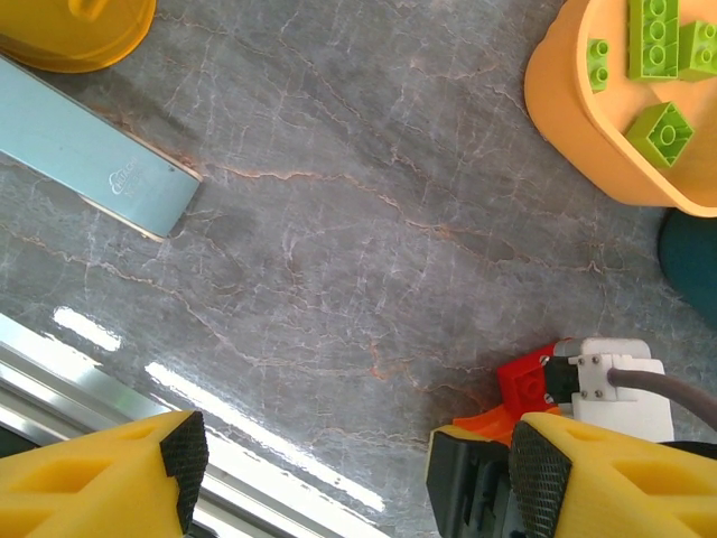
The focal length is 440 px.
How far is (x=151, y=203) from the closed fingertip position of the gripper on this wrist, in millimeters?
157

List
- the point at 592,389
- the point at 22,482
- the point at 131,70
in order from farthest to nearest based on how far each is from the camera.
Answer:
the point at 131,70
the point at 592,389
the point at 22,482

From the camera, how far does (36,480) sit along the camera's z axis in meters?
0.066

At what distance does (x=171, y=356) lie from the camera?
0.251 metres

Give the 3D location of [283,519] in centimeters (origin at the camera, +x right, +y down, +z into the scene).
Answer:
(-4.4, 15.9, 27.9)

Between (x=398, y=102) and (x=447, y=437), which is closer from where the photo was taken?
(x=447, y=437)

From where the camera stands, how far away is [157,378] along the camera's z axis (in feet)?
0.819

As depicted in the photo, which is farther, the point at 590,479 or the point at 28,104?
the point at 28,104

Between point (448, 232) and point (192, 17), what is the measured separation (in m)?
0.195

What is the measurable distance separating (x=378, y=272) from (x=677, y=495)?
0.730ft

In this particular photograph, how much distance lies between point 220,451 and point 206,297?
9.4 centimetres

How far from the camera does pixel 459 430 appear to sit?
27.5 cm

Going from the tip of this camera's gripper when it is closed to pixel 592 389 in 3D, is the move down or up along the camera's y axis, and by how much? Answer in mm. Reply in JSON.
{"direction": "down", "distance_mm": 20}

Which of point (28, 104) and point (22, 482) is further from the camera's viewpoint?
point (28, 104)

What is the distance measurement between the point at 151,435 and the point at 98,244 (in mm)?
193

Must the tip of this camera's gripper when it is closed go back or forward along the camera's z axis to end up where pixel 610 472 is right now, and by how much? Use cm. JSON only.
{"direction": "back", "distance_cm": 2.8}

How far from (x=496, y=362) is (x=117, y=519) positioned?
28.3 cm

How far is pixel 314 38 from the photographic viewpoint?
0.836 ft

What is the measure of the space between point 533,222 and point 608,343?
117 mm

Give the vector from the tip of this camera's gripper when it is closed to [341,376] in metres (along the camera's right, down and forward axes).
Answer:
(-0.009, 0.032, 0.185)

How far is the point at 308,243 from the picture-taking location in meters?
0.266

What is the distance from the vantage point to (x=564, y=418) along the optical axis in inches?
3.35

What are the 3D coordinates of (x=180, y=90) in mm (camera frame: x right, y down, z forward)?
(-94, -98, 239)

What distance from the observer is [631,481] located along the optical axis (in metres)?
0.069

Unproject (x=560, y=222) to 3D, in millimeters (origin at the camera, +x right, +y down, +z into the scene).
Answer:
(148, -34, 312)

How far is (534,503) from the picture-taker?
83 mm

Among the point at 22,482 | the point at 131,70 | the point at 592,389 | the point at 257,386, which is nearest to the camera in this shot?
the point at 22,482
